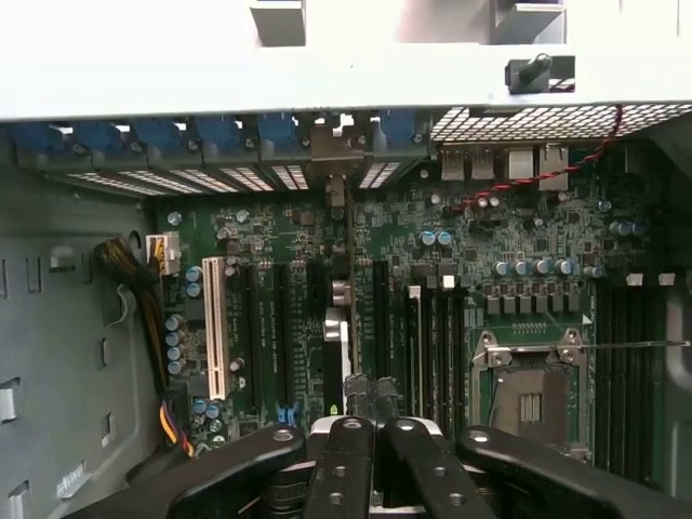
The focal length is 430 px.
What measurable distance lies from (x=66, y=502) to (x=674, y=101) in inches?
10.16

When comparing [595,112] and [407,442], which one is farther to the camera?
[595,112]

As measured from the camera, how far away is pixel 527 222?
0.267m

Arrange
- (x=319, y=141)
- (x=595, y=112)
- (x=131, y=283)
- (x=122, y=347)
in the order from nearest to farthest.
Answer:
(x=319, y=141), (x=595, y=112), (x=131, y=283), (x=122, y=347)

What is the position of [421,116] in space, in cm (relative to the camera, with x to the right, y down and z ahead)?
(2.6, -5.1, 14.7)

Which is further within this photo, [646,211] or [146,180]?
[646,211]

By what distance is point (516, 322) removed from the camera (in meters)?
0.270

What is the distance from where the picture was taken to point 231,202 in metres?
0.261

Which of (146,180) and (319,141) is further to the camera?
(146,180)

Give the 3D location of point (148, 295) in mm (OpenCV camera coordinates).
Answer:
(-111, 18, 240)

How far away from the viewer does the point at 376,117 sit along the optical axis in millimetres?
152

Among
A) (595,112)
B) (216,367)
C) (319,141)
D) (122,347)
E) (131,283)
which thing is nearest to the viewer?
(319,141)

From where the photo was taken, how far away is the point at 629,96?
0.378 ft

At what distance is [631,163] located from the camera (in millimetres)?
243

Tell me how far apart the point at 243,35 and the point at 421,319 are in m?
0.210

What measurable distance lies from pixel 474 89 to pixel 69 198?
0.171 meters

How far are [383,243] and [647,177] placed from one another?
0.571 feet

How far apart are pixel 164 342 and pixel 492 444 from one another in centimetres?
21.7

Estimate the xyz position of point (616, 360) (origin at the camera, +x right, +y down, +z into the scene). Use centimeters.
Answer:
(17.5, 6.2, 27.2)

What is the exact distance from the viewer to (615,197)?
268 millimetres

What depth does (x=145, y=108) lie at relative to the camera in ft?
0.363

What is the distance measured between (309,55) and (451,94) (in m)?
0.039

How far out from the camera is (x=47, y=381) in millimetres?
166
